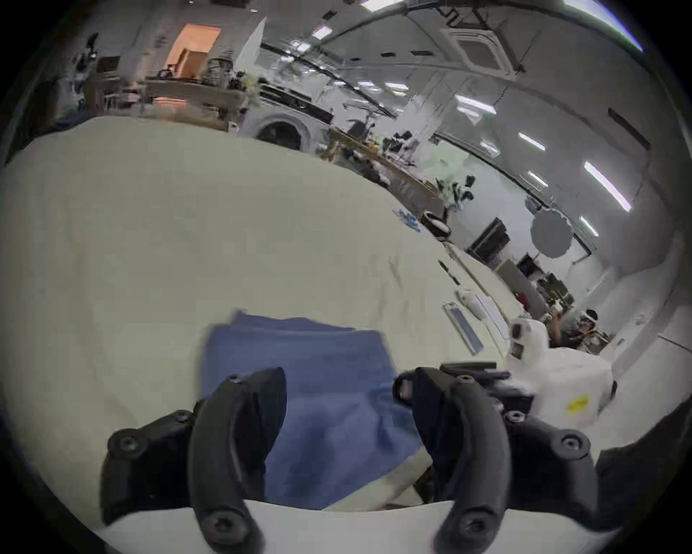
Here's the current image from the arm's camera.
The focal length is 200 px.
the surface at [266, 138] z-depth:
46.7 inches
Euclidean distance the surface at [260, 284] to the surface at [266, 138]:
56.8 inches
the surface at [260, 284] depth (from camera):
10.1 inches
the surface at [314, 140] depth value:
51.5 inches
the surface at [524, 281] minus the surface at [233, 234] depth:
93.7 inches
far object the surface at [444, 265] vs the surface at [341, 171]:
The surface at [341, 171]
direct distance the surface at [444, 265]–the surface at [341, 171]:
28.0 inches
